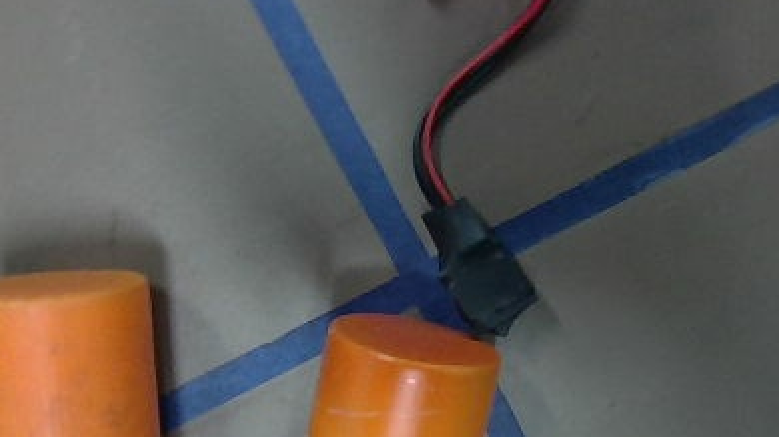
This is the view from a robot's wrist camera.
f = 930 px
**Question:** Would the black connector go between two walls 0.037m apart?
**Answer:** Yes

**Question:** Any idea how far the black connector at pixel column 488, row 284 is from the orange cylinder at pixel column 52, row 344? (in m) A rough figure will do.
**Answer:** 0.11m

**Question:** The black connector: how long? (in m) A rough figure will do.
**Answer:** 0.04m

